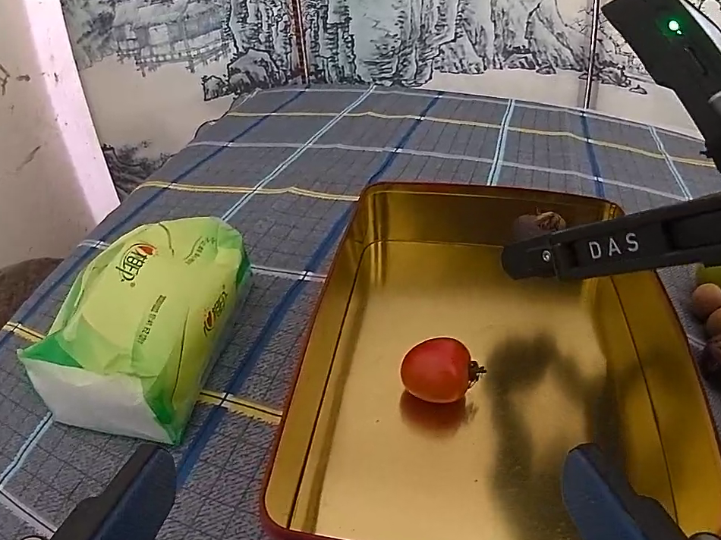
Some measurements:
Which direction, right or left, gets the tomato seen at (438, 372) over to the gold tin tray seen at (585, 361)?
Right
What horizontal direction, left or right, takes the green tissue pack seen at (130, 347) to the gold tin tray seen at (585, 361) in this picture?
Right
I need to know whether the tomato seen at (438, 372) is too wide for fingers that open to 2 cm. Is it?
Yes
